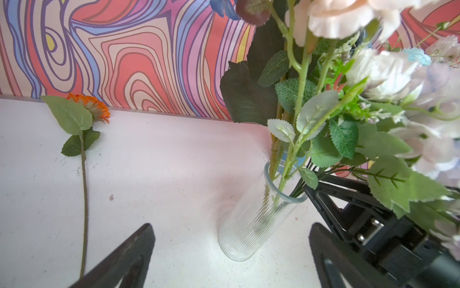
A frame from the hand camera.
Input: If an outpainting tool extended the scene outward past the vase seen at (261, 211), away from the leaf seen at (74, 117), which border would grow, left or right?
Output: right
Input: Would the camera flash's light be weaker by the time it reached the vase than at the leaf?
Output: no
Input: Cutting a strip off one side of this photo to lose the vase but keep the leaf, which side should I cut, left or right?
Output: right
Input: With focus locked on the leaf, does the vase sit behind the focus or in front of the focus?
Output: in front of the focus
